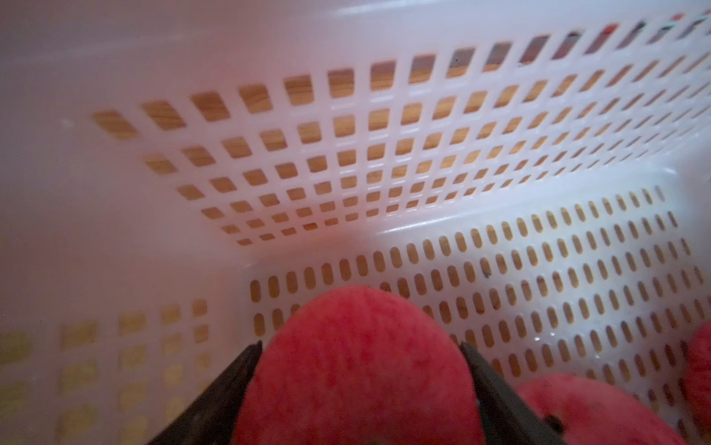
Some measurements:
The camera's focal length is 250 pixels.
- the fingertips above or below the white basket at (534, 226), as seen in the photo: below
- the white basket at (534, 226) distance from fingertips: 12.2 cm
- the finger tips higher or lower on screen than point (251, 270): lower
